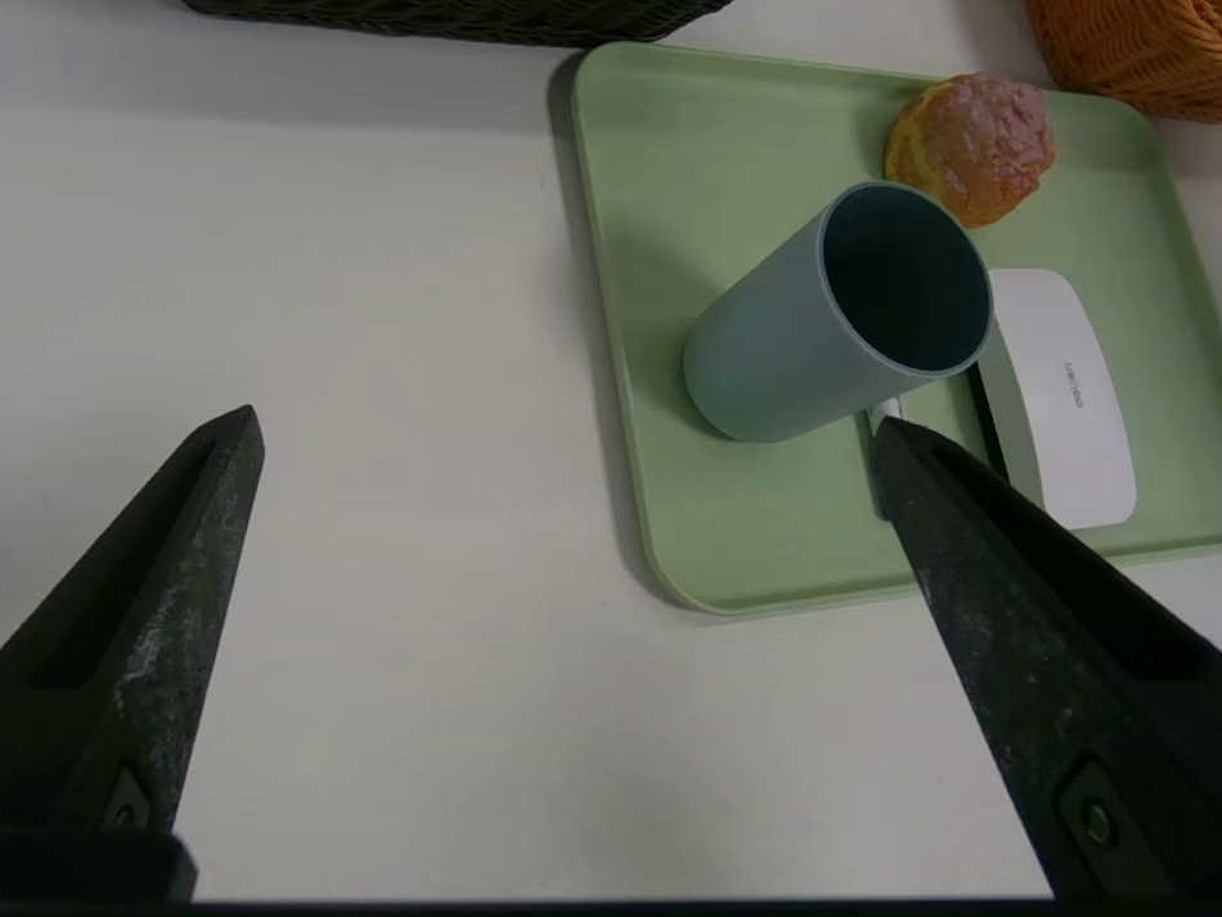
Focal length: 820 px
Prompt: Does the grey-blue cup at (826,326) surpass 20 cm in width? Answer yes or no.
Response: no

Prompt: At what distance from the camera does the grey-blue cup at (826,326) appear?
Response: approximately 0.266 m

